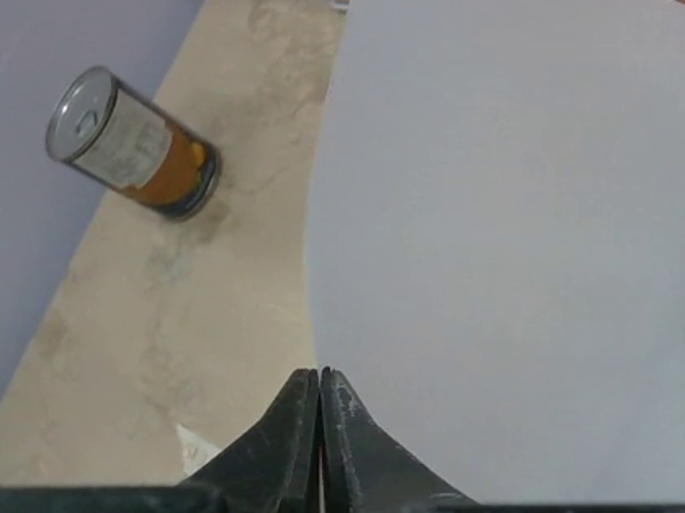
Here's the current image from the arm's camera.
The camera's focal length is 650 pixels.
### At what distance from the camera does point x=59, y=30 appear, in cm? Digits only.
57.5

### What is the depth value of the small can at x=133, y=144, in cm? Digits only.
45.2

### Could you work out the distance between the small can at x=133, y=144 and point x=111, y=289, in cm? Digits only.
15.1

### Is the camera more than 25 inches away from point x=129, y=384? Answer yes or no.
no

